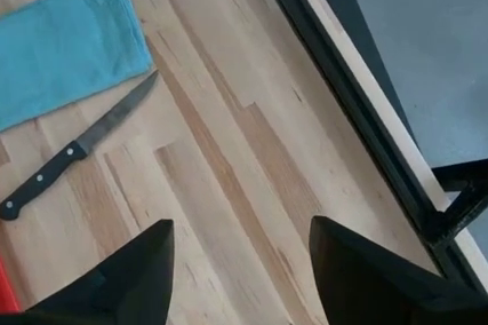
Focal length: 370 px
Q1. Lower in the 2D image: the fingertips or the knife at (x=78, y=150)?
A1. In the 2D image, the fingertips appear lower than the knife at (x=78, y=150).

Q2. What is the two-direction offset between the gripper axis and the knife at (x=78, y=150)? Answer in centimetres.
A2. Aligning the claw with the knife at (x=78, y=150) in gripper coordinates takes 13.7 cm left and 5.5 cm down.

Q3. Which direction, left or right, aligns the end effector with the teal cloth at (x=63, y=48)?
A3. The teal cloth at (x=63, y=48)? left.

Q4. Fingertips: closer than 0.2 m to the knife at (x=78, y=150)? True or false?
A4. false

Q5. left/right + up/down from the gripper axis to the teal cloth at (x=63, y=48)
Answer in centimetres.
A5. It's 15.9 cm left and 3.9 cm up in the gripper's frame.

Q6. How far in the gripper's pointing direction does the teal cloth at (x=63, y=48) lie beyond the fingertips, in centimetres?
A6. Looks like 30.7 cm.

